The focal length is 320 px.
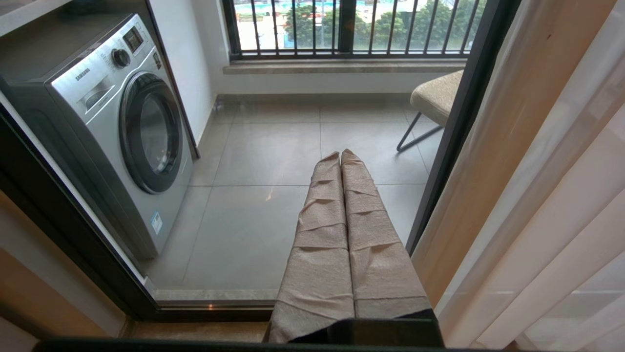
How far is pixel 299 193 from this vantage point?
4.677 feet

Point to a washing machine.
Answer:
[122, 122]

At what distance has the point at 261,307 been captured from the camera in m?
1.107
